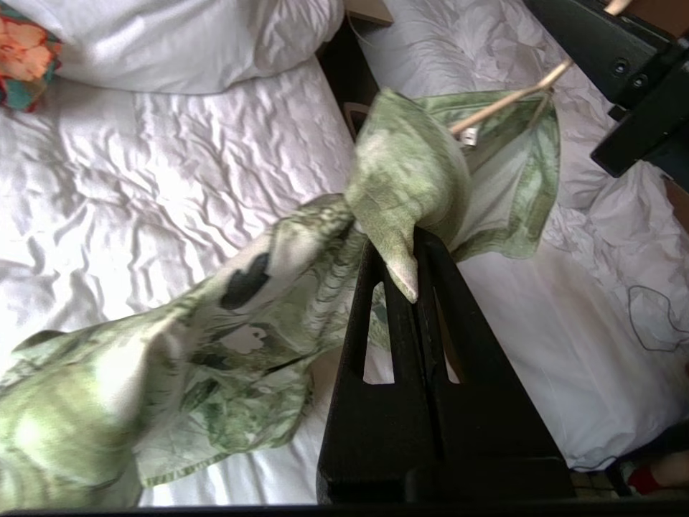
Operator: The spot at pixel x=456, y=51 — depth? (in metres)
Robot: ~1.579 metres
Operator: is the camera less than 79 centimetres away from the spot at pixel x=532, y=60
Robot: no
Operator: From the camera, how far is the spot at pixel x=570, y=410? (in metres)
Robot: ~1.186 metres
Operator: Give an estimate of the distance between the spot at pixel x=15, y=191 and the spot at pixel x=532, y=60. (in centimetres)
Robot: ~153.0 centimetres
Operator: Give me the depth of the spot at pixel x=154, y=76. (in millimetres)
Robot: ~830 millimetres
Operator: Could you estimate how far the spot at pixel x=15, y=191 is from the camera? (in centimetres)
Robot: ~65.8 centimetres
